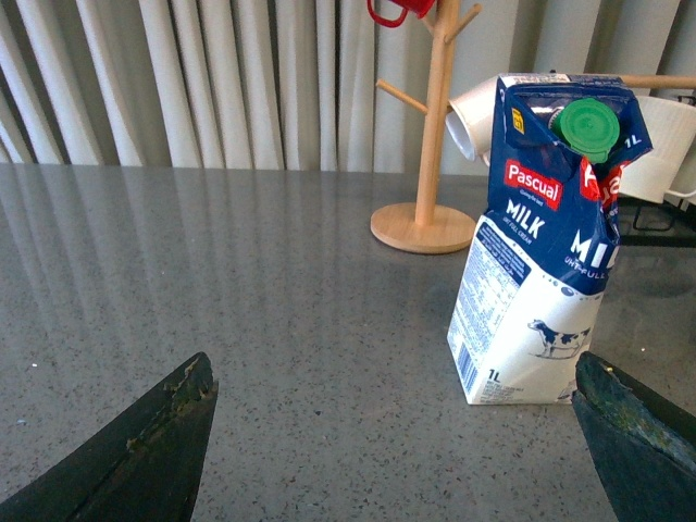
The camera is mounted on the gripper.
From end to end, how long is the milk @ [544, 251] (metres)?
approximately 0.198 metres

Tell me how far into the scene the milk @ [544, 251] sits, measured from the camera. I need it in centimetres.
approximately 23.1 centimetres

